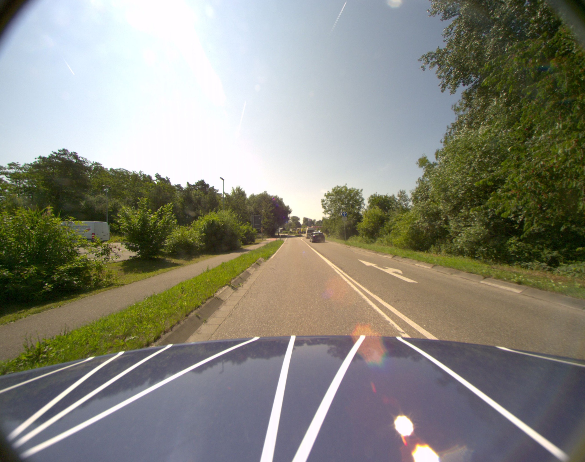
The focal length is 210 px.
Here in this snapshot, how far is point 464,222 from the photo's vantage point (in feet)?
31.0

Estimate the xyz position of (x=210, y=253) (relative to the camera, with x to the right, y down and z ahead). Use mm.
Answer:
(-7354, 1792, 18279)

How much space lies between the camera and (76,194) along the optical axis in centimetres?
5405

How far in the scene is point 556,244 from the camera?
785cm

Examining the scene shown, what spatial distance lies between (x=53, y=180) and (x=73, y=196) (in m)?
5.81

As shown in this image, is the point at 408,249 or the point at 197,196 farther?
the point at 197,196

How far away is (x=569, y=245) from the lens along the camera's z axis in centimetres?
776

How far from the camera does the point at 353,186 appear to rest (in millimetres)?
39605

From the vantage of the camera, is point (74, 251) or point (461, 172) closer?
point (74, 251)

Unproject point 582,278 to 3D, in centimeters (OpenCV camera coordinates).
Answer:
(871, 136, 619)

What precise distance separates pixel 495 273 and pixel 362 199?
32.0 metres

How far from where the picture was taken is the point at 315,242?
91.7 feet

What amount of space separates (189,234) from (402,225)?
16286 millimetres

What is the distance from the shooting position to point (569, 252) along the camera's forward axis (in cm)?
755

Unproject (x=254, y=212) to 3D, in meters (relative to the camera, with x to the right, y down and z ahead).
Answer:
(-12.19, -6.34, 63.21)

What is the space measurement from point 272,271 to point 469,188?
38.7 ft

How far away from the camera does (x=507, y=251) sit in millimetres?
8280

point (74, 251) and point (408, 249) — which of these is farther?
point (408, 249)

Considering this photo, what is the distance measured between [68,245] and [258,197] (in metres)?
58.5

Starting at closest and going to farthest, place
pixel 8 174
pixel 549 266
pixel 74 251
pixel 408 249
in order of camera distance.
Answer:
pixel 74 251
pixel 549 266
pixel 408 249
pixel 8 174

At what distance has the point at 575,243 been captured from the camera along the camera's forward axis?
825cm

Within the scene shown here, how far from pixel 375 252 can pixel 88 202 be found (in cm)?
5842

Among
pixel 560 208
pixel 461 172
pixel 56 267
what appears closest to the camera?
pixel 560 208
